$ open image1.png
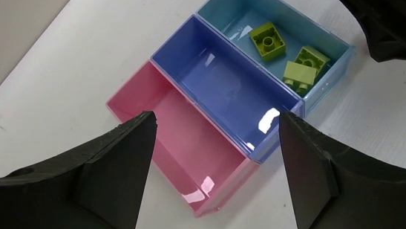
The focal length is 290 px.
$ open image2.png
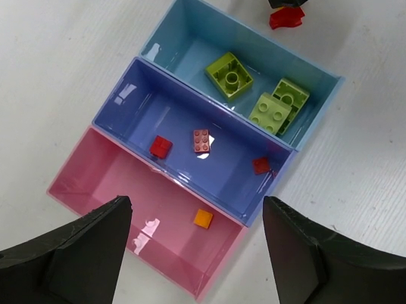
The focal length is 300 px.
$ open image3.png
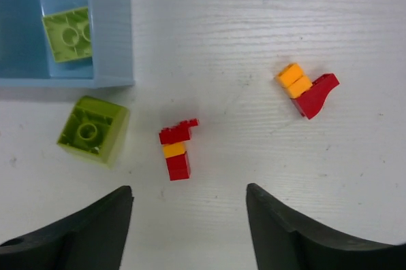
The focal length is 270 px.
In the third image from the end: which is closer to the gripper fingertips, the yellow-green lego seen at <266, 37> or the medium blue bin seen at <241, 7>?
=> The yellow-green lego
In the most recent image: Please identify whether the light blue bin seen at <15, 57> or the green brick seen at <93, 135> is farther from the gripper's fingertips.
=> The light blue bin
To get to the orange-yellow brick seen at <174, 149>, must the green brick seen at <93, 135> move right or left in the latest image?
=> Right
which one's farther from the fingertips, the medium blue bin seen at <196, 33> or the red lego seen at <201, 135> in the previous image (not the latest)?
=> The medium blue bin
